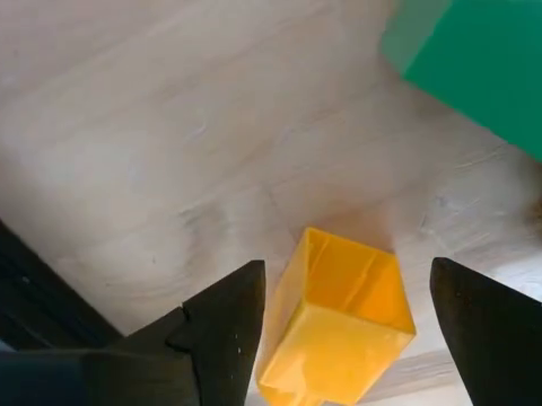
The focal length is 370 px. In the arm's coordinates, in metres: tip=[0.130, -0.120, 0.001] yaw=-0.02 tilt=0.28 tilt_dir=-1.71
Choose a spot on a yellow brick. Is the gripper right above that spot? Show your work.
Yellow brick: at (337, 307)
Spot straight below the gripper: (346, 270)
Error right in the image ~ -0.003 m
Error up in the image ~ 0.012 m (measured in the arm's xy plane; from this camera angle, the point appears below the landing spot)
Image right, in the arm's axes = (cos(yaw), sin(yaw)) = (cos(-0.02), sin(-0.02)) = (1.000, -0.020)
Image up, in the arm's axes = (-sin(yaw), cos(yaw)) = (0.020, 1.000)
Move = error right * image right + error up * image up = -0.003 * (1.000, -0.020) + 0.012 * (0.020, 1.000) = (-0.003, 0.012) m
Goal = tip + move = (0.130, -0.120) + (-0.003, 0.012) = (0.127, -0.108) m
Distance to move = sqrt((-0.003)**2 + 0.012**2) = 0.012 m
Lined up (within 0.02 m)? 0.012 < 0.02, so yes
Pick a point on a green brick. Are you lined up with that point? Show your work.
Green brick: at (535, 102)
Spot straight below the gripper: (346, 270)
Error right in the image ~ 0.024 m
Error up in the image ~ 0.060 m
Image right, in the arm's axes = (cos(yaw), sin(yaw)) = (cos(-0.02), sin(-0.02)) = (1.000, -0.020)
Image up, in the arm's axes = (-sin(yaw), cos(yaw)) = (0.020, 1.000)
Move = error right * image right + error up * image up = 0.024 * (1.000, -0.020) + 0.060 * (0.020, 1.000) = (0.025, 0.060) m
Goal = tip + move = (0.130, -0.120) + (0.025, 0.060) = (0.155, -0.060) m
Distance to move = sqrt(0.025**2 + 0.060**2) = 0.065 m
Lined up (within 0.02 m)? 0.065 >= 0.02, so no
